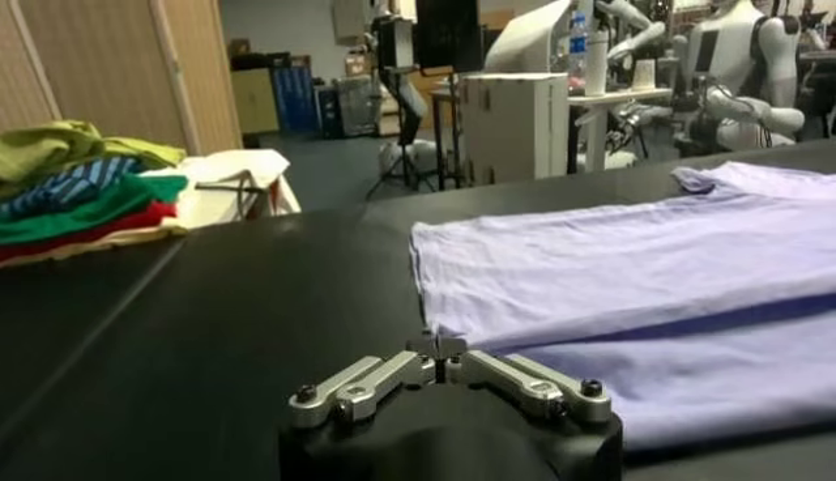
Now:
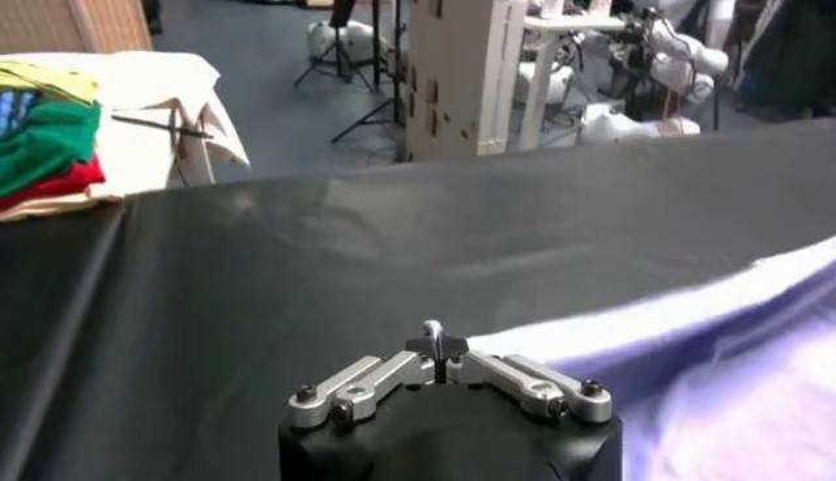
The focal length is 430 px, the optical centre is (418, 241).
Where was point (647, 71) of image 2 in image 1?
[713, 140]
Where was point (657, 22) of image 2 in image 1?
[711, 89]
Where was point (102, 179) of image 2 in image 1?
[174, 215]
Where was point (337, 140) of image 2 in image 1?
hidden
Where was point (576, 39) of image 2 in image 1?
[631, 121]
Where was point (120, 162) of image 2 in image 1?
[193, 211]
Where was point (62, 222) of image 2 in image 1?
[138, 251]
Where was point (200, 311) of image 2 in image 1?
[232, 298]
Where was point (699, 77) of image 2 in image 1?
[775, 139]
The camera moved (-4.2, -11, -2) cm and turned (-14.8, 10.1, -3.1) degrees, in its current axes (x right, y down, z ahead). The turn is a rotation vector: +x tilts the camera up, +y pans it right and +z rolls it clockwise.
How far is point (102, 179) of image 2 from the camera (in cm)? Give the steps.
In image 1: (174, 215)
Lens distortion: small
Without the rotation = (174, 215) rotated by (14.8, -10.1, 3.1) degrees = (47, 69)
Parallax in y = 69 - 179 = -110 px
Pixels from centre = 69 - 241 = -172 px
Depth = (focal length × move down - pixels from centre × move ahead) / parallax = (430 × (-11) - (-172) × (-2)) / (-110) = (-4730 - 344) / (-110) = -5074 / (-110) = 46.1 cm
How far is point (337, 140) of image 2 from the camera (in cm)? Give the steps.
In image 1: hidden, so can't triangulate
Estimated depth ≈ 240.7 cm
